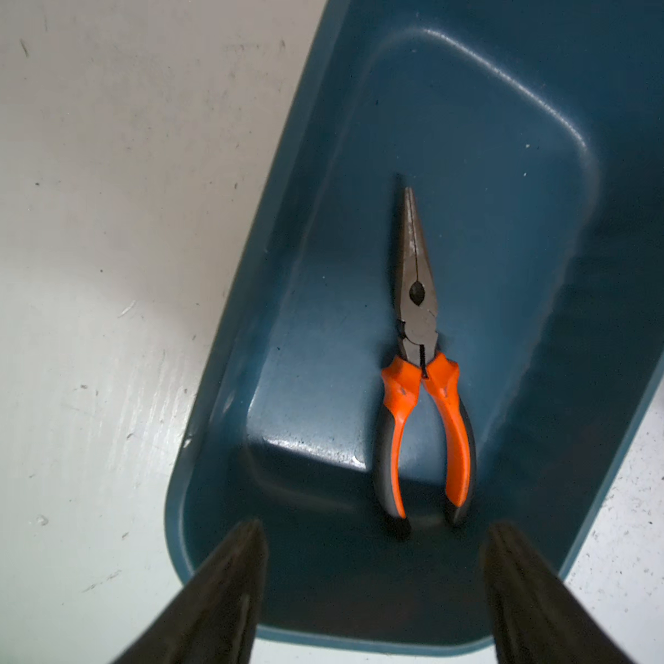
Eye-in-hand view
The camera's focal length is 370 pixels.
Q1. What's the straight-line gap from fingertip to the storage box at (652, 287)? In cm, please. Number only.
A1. 15.6

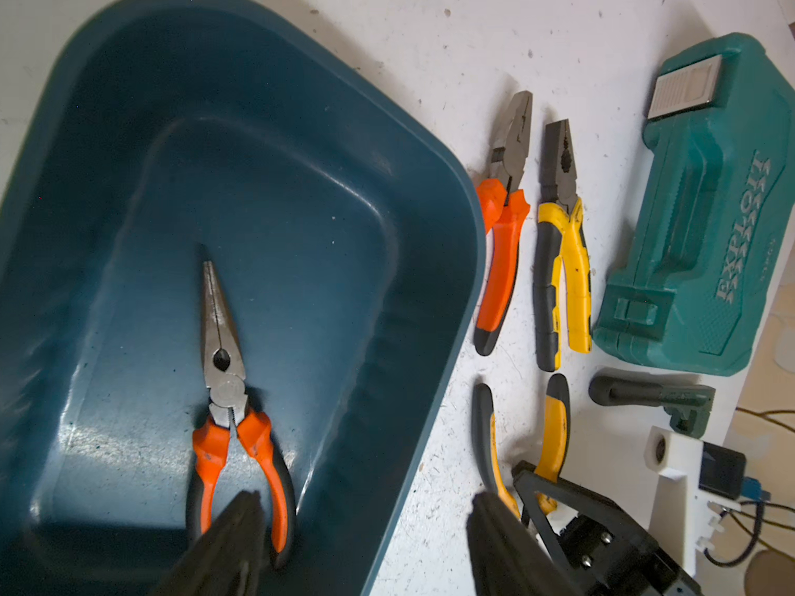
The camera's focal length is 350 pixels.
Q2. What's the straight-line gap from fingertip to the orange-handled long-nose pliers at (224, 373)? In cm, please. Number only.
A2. 10.6

